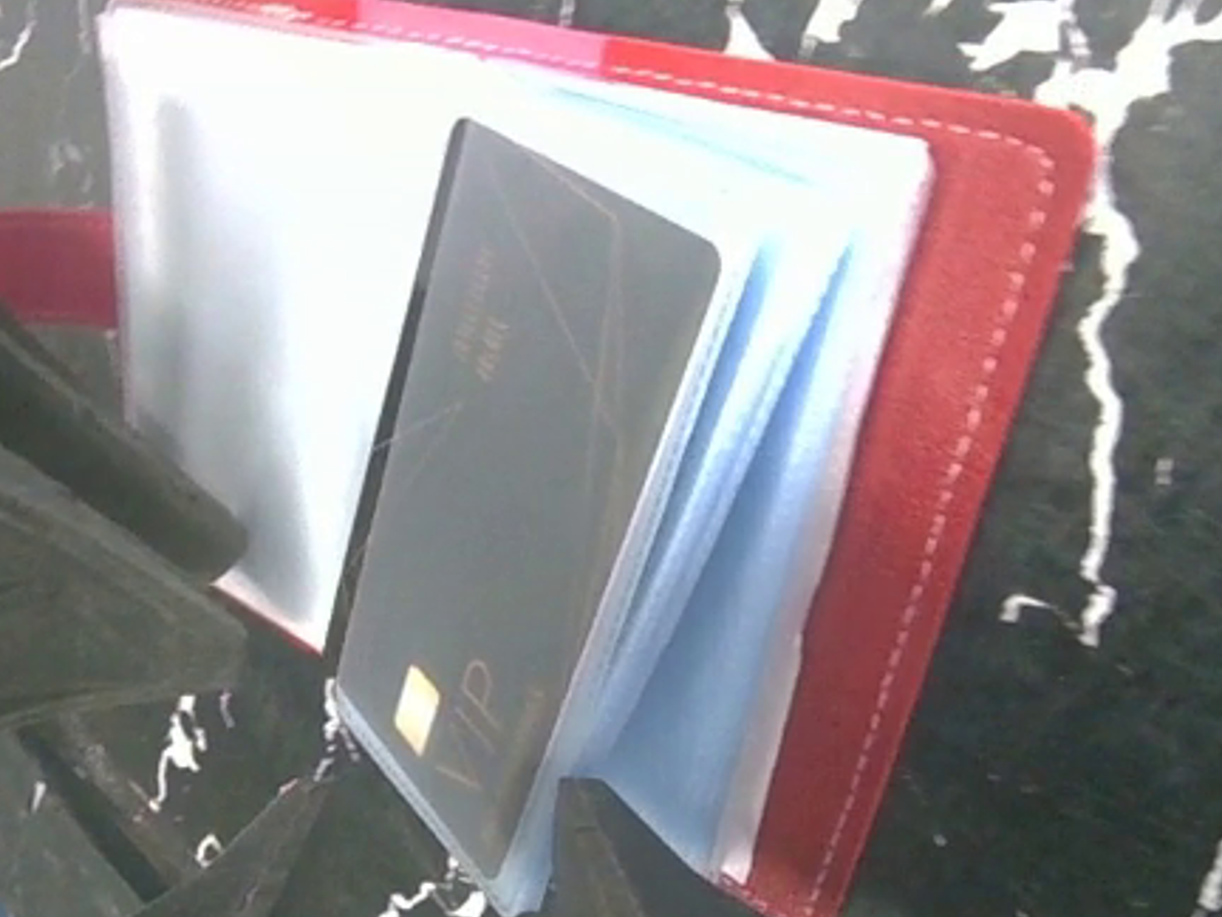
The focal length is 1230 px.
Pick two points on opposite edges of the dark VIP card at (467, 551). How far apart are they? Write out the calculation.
Real span ~ 8.6 cm
Edges: (391, 771), (594, 185)
Span in pixels = sqrt((594 - 391)**2 + (771 - 185)**2) = 620 px
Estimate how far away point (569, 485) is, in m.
0.15
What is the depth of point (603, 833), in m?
0.12
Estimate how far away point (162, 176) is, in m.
0.20
